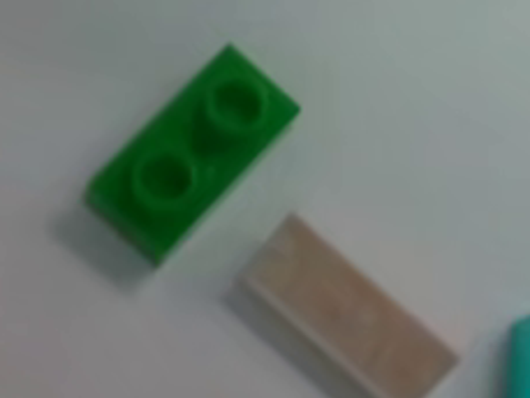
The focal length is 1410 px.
Along whichever side is longest, how long is the beige block at x=383, y=350 (meters)? Roughly is fine. Reply in plain English.
Measured along its longest side, the beige block at x=383, y=350 is about 0.03 m.

How far is the green block at x=172, y=172 from the beige block at x=383, y=350 (meters)? Roughly is fine. Reply in plain English.
The segment joining the green block at x=172, y=172 and the beige block at x=383, y=350 has a length of 0.04 m.

